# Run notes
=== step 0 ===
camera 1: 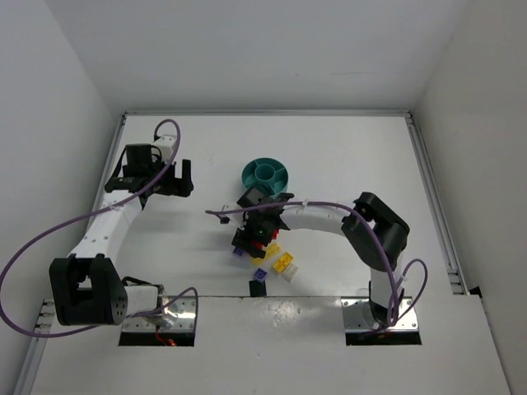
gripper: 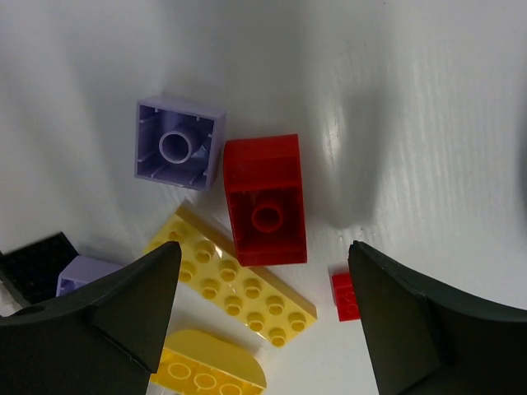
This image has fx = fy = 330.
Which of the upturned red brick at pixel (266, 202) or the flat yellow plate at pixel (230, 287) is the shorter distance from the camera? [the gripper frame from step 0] the upturned red brick
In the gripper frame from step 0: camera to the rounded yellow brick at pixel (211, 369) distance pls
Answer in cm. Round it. roughly 18 cm
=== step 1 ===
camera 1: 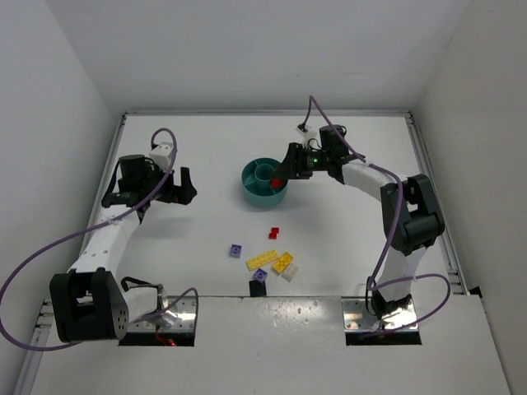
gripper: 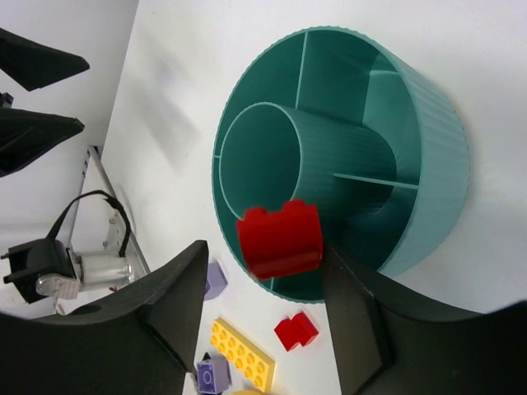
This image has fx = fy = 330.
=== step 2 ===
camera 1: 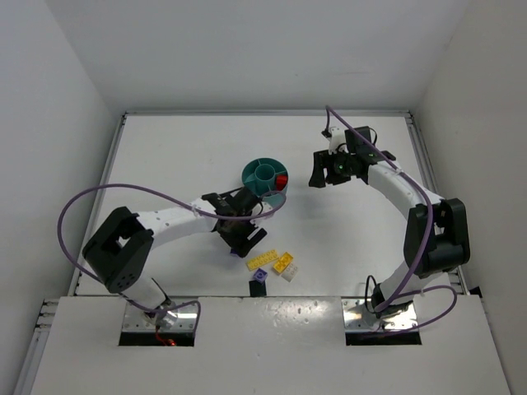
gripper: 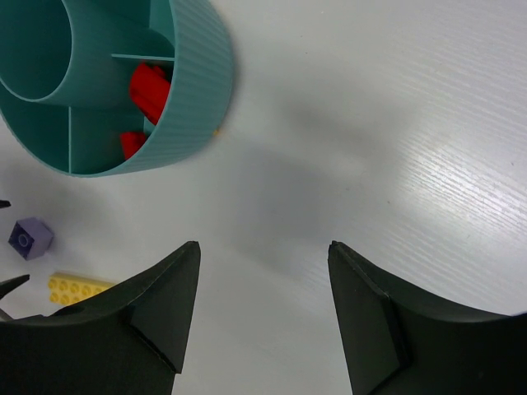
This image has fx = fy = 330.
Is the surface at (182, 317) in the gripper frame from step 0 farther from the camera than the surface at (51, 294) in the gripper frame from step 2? no
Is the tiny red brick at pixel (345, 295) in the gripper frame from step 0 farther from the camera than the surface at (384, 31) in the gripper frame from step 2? no
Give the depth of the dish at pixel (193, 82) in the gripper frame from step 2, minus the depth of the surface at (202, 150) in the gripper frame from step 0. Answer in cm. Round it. 5 cm
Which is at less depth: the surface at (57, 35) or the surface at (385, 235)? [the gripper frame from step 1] the surface at (385, 235)
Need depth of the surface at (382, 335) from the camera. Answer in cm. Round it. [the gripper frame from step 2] roughly 8 cm
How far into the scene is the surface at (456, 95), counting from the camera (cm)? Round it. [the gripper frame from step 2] roughly 21 cm
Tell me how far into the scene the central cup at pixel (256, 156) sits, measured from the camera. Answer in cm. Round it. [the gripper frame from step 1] roughly 20 cm
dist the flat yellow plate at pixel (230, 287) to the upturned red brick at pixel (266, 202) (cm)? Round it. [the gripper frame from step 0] roughly 6 cm
